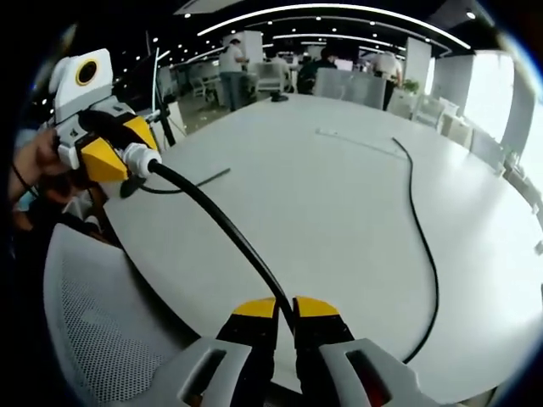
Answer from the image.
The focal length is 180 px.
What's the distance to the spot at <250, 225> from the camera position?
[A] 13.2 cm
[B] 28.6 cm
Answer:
[B] 28.6 cm
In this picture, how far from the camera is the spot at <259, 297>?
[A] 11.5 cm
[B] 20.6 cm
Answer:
[B] 20.6 cm
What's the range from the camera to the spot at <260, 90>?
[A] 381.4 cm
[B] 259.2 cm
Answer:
[B] 259.2 cm
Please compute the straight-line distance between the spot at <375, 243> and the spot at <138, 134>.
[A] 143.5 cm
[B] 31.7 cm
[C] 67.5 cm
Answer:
[B] 31.7 cm
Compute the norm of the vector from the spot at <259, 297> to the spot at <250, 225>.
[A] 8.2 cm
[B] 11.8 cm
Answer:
[B] 11.8 cm
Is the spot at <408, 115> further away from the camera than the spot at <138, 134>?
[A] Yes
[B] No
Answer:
[A] Yes
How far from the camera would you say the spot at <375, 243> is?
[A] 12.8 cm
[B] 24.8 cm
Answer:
[B] 24.8 cm
